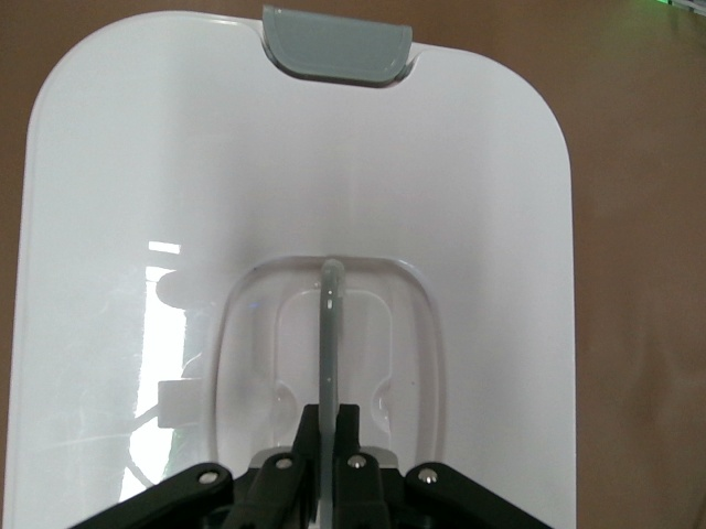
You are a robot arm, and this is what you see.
Input: Q: distance between the surface at (305, 240) and the surface at (445, 25)? Answer in mm.
Output: roughly 367 mm
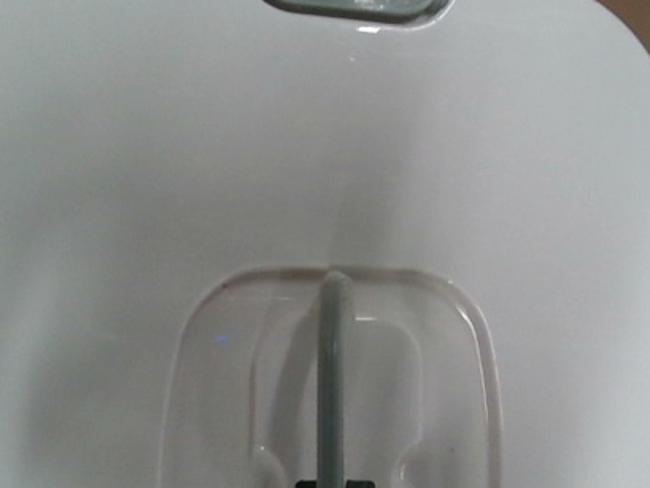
Input: Q: distance between the surface at (328, 237) and the surface at (425, 423)? Answer in mm.
Output: roughly 66 mm
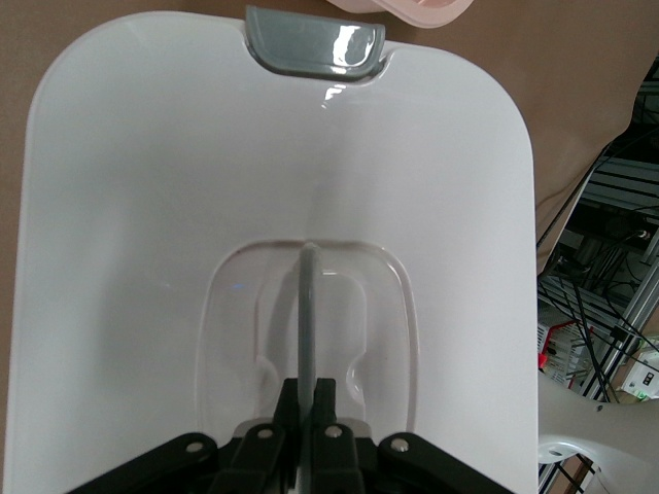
Input: Q: distance between the surface at (494, 93) and the surface at (327, 163)? Answer in mm.
Output: roughly 85 mm
